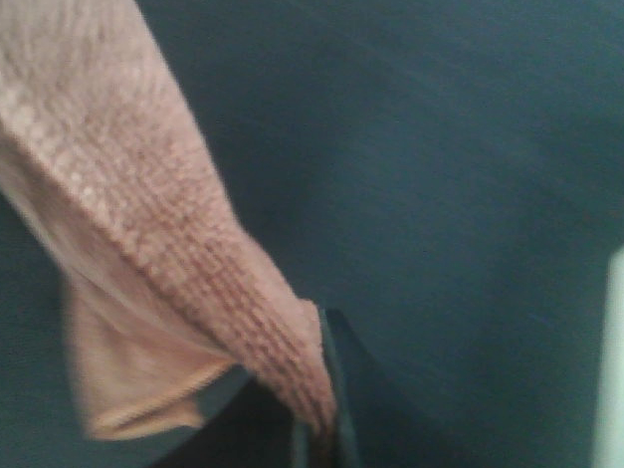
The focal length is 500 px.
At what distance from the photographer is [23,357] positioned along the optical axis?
0.762ft

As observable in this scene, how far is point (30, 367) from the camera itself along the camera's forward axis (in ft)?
0.760

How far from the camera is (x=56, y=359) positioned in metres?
0.234

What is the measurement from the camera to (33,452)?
8.70 inches
